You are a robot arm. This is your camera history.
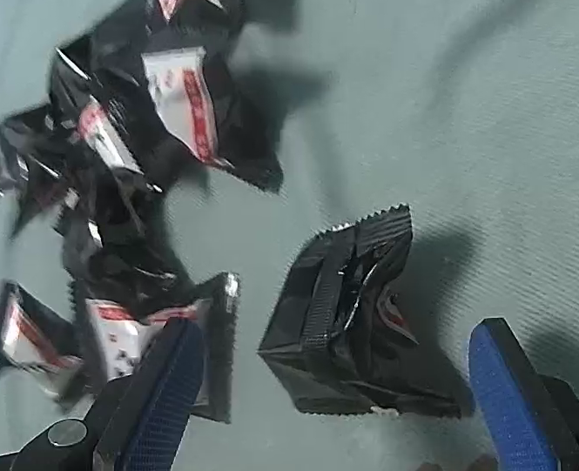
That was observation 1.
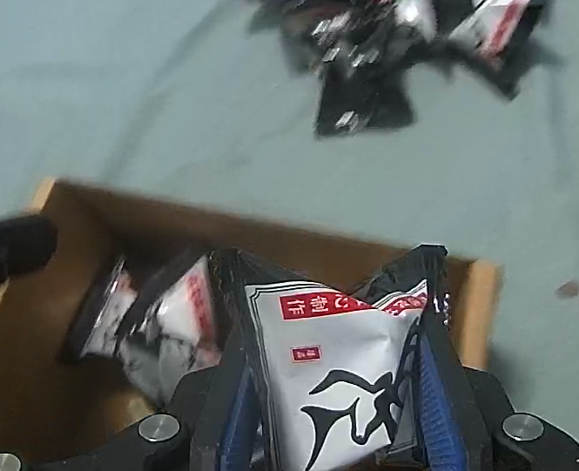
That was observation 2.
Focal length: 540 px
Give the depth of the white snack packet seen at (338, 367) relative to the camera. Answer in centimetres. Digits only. 10.1
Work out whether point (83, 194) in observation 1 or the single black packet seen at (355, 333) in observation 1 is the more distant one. point (83, 194) in observation 1
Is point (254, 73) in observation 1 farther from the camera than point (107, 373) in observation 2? No.
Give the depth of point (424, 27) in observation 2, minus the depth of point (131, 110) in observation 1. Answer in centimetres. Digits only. 5.8
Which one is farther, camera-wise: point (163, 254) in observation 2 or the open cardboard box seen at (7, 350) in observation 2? point (163, 254) in observation 2
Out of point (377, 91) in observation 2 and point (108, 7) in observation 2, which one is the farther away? point (108, 7) in observation 2
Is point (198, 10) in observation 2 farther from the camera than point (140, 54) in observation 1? Yes.
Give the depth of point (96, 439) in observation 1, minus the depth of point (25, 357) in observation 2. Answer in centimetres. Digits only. -12.0
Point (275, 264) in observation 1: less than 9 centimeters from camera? No.
